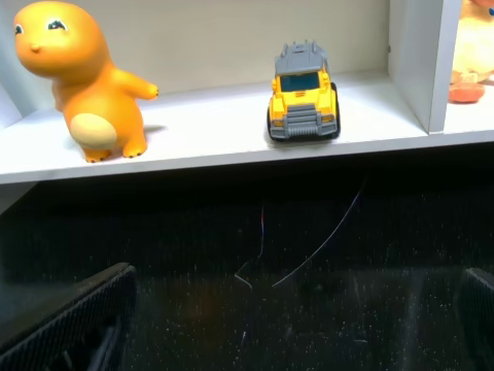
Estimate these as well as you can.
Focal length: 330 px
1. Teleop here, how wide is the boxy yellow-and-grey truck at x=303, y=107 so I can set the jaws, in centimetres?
The boxy yellow-and-grey truck at x=303, y=107: about 5.5 cm.
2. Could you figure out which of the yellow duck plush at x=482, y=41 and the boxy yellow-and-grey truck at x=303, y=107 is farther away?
the yellow duck plush
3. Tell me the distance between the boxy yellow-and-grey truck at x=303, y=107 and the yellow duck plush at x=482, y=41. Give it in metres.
Roughly 0.190 m.
